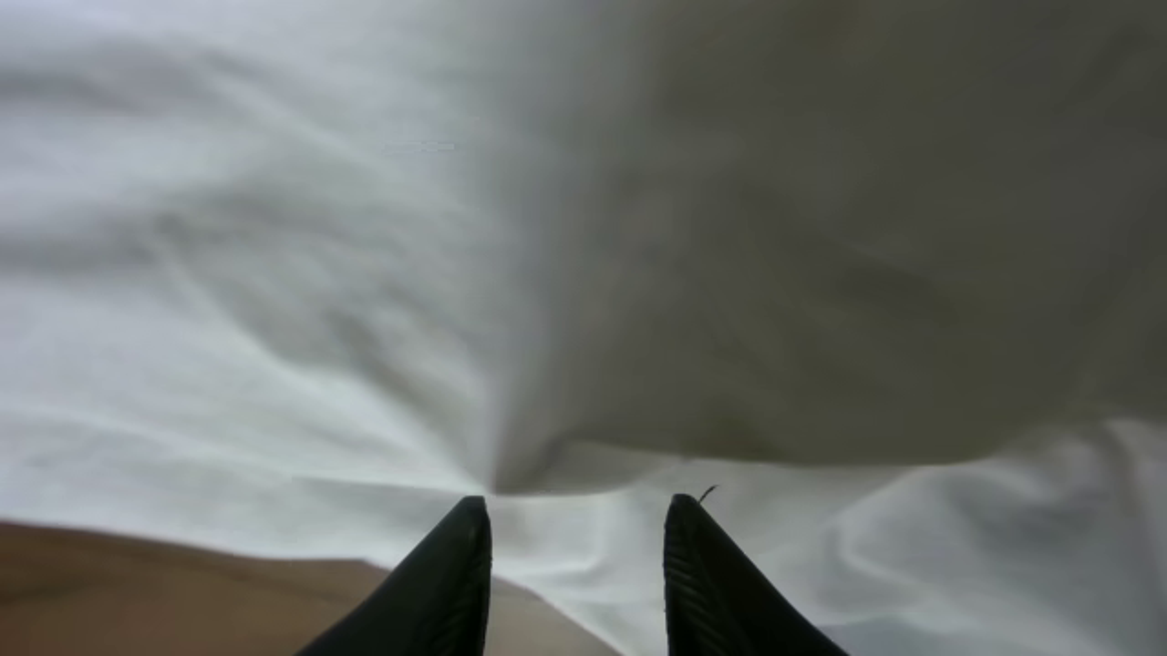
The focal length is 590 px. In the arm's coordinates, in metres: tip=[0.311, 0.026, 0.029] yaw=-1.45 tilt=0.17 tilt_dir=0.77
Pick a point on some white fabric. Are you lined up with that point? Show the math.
White fabric: pixel (573, 256)
Where the gripper would land: (597, 426)
Error right in the image ≈ -0.005 m
Error up in the image ≈ 0.039 m
Image right, in the arm's axes = (cos(yaw), sin(yaw)) = (cos(-1.45), sin(-1.45)) = (0.121, -0.993)
Image up, in the arm's axes = (-sin(yaw), cos(yaw)) = (0.993, 0.121)
Move = error right × image right + error up × image up = -0.005 × (0.121, -0.993) + 0.039 × (0.993, 0.121) = (0.038, 0.010) m
New position = tip + move = (0.311, 0.026) + (0.038, 0.010) = (0.349, 0.036) m
Distance to move = √(0.038² + 0.010²) = 0.039 m
Lined up (within 0.02 m)? 0.039 ≥ 0.02, so no
